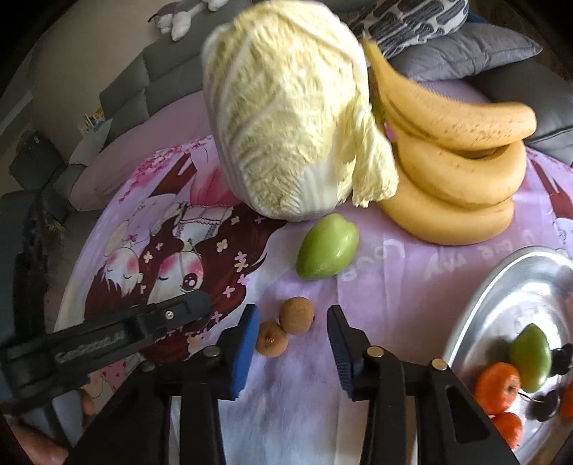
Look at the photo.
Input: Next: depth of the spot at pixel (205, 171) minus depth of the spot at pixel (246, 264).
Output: Roughly 10.2 centimeters farther from the camera.
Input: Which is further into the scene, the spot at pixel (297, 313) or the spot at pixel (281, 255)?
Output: It would be the spot at pixel (281, 255).
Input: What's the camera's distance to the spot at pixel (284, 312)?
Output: The spot at pixel (284, 312) sits about 14.5 centimeters away.
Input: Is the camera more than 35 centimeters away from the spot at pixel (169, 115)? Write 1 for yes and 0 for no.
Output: 1
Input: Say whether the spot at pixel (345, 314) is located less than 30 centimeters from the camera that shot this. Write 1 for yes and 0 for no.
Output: 1
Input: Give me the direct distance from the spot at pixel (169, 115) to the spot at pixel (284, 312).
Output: Around 95.1 centimeters, point to point.
